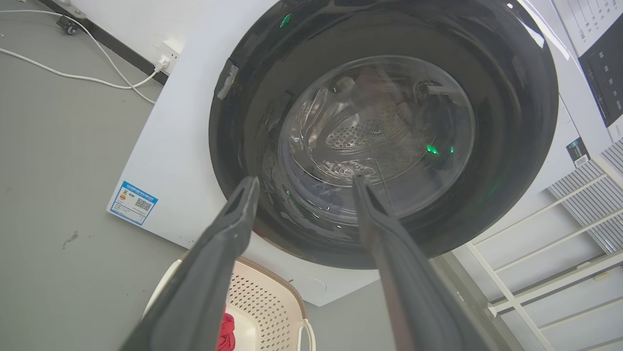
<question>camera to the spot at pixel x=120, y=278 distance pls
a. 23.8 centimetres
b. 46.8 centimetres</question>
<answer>b</answer>
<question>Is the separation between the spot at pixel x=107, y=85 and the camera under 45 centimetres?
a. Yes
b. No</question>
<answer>b</answer>
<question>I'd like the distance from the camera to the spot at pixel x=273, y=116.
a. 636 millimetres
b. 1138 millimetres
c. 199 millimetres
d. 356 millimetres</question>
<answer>d</answer>
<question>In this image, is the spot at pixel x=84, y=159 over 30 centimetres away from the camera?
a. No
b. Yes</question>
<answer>b</answer>
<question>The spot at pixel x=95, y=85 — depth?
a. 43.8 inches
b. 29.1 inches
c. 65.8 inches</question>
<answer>b</answer>
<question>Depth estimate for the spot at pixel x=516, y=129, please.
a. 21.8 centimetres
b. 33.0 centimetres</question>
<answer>b</answer>
